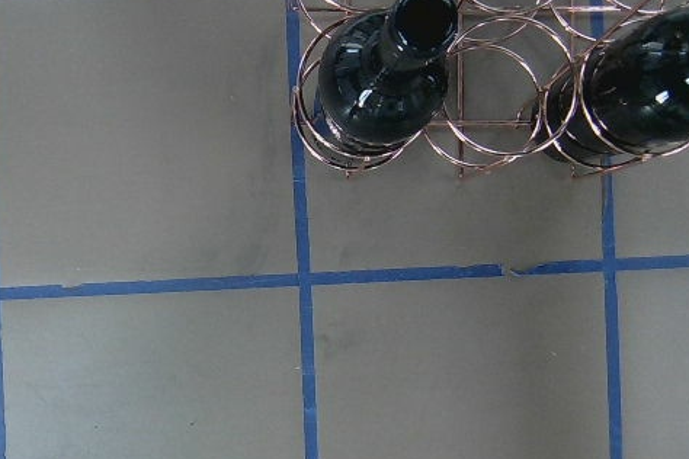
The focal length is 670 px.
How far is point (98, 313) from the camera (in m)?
0.52
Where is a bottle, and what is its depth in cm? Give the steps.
Location: (381, 89)
Opposite edges: (322, 57), (446, 79)
Apparent span = sqrt((446 - 322)^2 + (79 - 57)^2) = 126 px
True span ≈ 6.7 cm
Distance = focal length * true span / apparent span = 670 * 6.7 / 126 = 35.6 cm
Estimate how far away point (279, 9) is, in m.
0.52
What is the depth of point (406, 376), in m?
0.52
